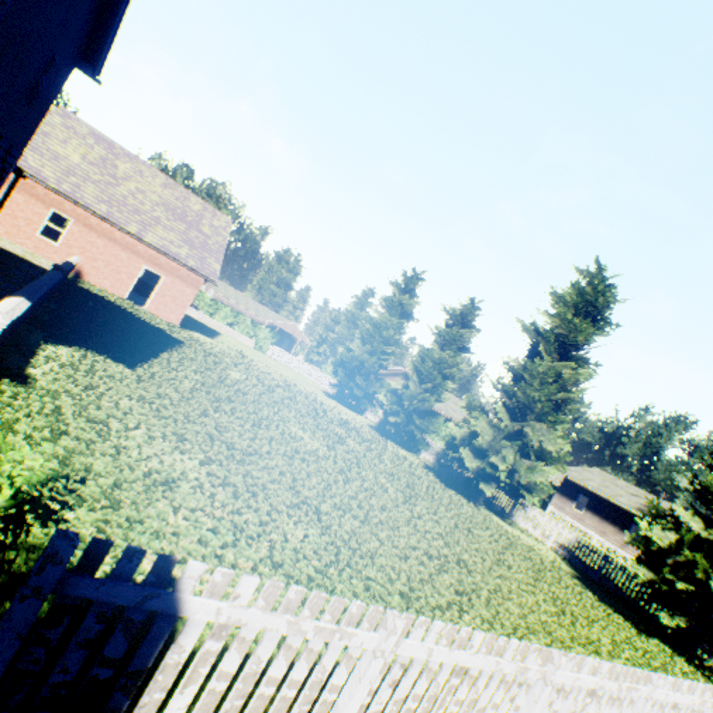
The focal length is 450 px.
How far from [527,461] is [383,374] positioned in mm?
27658

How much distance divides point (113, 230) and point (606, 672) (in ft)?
85.6

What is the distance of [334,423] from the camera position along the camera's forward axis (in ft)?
73.0

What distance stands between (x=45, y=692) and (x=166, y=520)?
3.27m

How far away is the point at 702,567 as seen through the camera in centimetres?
1401

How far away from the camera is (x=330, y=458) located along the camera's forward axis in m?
14.0

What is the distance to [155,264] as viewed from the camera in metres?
24.8

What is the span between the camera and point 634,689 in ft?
19.4

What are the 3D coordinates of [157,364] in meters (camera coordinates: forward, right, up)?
(13.64, -6.12, -0.22)

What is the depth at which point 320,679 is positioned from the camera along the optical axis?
341 cm

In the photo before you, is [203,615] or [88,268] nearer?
[203,615]

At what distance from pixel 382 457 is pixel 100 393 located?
557 inches

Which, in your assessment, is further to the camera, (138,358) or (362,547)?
(138,358)

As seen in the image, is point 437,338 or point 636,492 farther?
point 636,492

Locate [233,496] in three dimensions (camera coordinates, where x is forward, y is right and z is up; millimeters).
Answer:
(7382, -2022, -2276)

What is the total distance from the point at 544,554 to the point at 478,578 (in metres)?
11.5

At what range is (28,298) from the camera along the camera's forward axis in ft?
28.6

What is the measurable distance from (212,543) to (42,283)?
8.78m

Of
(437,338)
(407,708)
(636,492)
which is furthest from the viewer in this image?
(636,492)

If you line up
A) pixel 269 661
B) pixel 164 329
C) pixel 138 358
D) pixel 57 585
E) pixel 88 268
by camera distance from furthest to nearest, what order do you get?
pixel 88 268
pixel 164 329
pixel 138 358
pixel 269 661
pixel 57 585

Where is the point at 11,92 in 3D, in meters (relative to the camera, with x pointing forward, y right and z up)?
(9.83, -7.84, 6.02)

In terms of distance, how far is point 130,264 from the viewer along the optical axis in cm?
2416

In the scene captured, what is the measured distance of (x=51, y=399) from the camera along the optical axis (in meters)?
6.77
